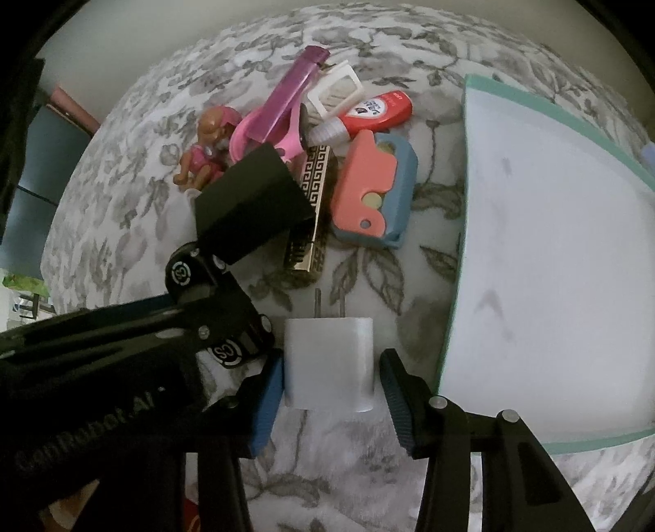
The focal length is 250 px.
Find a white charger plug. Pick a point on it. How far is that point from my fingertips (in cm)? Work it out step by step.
Where the fingertips would meet: pixel (334, 357), depth ~ 12.9 cm
White charger plug: pixel (328, 353), depth ~ 10.3 cm
Ahead = object depth - fingertip depth = 10.3 - 12.9 = -2.6 cm
Right of the fingertips ~ -0.3 cm
Down from the fingertips ~ -0.9 cm
Total distance = sqrt(ahead**2 + right**2 + down**2) = sqrt((-2.6)**2 + (-0.3)**2 + (-0.9)**2) = 2.8 cm
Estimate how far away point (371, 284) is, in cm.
13.4
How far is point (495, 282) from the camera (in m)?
0.116
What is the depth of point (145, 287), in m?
0.172
